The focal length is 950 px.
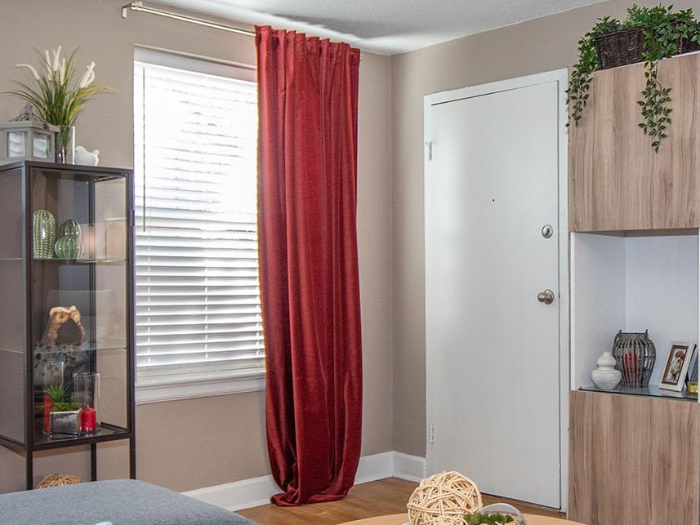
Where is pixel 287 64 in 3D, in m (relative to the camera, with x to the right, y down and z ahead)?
(-0.30, -1.00, 4.90)

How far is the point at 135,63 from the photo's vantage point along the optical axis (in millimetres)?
4553

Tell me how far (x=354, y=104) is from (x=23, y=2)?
175 centimetres

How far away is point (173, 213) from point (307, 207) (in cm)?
70

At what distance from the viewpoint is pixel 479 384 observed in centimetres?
482

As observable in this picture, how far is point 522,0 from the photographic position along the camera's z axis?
176 inches

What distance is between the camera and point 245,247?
493cm

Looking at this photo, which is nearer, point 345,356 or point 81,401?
point 81,401

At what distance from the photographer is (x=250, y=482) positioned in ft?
15.9

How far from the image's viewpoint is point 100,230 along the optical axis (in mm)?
4037

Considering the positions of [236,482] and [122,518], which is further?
[236,482]

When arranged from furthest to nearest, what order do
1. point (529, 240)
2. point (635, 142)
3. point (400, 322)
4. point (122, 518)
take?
point (400, 322) > point (529, 240) > point (635, 142) > point (122, 518)

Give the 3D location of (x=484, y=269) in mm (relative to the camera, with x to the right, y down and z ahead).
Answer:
(701, 35, 4808)

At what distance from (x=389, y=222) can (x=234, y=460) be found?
1620 millimetres

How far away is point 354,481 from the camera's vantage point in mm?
5193

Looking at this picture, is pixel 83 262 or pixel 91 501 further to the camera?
pixel 83 262

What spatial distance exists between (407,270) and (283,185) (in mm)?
953

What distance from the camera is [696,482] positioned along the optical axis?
3.54m

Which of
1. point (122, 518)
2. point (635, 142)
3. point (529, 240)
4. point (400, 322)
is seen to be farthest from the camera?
point (400, 322)

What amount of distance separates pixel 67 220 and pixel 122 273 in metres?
0.33

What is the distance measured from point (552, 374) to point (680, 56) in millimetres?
1609

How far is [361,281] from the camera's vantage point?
17.5ft

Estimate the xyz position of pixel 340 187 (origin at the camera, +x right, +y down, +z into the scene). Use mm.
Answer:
(-36, -400, 5129)
